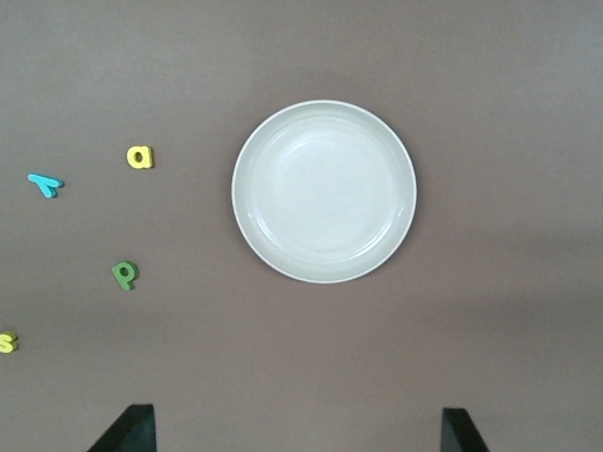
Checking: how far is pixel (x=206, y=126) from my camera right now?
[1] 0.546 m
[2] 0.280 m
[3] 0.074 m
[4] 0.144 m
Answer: [1] 0.546 m
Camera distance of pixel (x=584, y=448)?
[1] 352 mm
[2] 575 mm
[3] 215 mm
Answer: [2] 575 mm
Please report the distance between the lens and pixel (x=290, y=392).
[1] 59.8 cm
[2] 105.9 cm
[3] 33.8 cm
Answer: [1] 59.8 cm
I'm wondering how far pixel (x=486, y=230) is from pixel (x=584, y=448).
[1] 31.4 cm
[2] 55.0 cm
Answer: [1] 31.4 cm
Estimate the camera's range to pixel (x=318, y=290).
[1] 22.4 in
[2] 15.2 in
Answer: [1] 22.4 in
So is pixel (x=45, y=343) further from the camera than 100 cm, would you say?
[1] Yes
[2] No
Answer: [2] No
